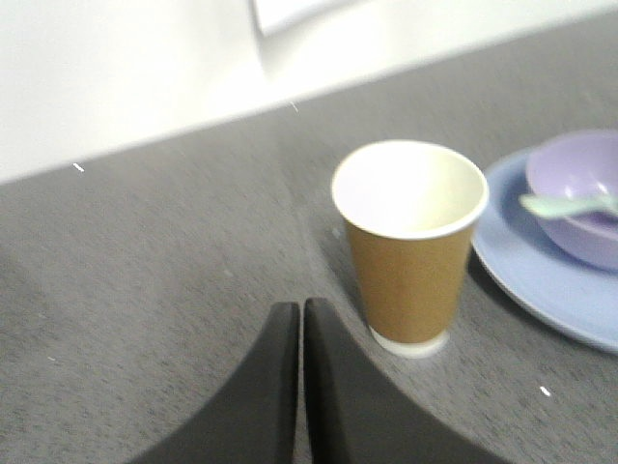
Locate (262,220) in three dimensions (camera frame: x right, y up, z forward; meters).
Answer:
(-0.035, -0.007, 0.476)

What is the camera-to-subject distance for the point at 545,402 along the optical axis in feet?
0.996

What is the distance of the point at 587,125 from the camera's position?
519mm

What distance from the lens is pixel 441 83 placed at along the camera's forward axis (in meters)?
0.628

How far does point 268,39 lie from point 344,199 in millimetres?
395

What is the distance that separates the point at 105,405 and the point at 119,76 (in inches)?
15.61

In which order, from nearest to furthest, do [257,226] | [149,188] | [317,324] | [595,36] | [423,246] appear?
1. [317,324]
2. [423,246]
3. [257,226]
4. [149,188]
5. [595,36]

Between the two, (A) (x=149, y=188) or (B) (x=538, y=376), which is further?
(A) (x=149, y=188)

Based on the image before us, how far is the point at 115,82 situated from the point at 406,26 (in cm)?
39.4

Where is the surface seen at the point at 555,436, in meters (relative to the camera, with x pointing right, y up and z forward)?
(0.154, -0.132, 0.287)

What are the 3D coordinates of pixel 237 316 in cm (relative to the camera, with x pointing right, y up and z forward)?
(-4.8, -8.4, 38.9)

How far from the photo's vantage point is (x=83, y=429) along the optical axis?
13.17 inches

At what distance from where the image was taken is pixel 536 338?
0.336 metres

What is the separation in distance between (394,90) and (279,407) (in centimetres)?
60.8

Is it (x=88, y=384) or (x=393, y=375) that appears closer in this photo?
(x=393, y=375)

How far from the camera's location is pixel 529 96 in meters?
0.578

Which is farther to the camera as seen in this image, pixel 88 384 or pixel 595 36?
pixel 595 36

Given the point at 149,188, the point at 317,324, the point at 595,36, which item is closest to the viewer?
the point at 317,324

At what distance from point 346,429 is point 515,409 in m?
0.285

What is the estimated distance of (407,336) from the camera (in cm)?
32.3

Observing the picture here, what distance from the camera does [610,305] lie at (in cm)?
33.0

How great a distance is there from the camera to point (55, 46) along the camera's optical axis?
1.790 feet

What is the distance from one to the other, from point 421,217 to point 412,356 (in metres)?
0.098
